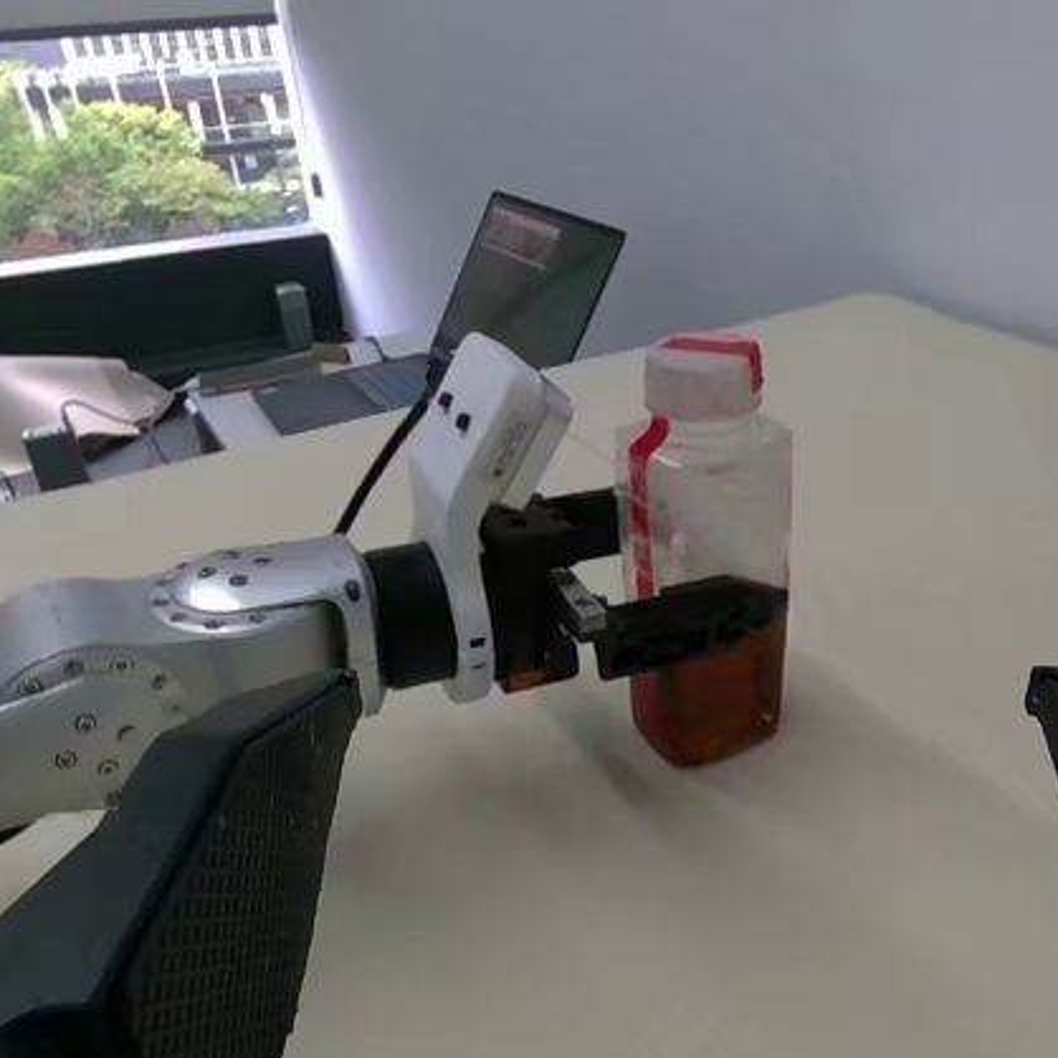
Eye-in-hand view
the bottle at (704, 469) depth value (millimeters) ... 328
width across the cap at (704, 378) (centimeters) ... 3.8
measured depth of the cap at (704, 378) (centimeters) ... 31.5
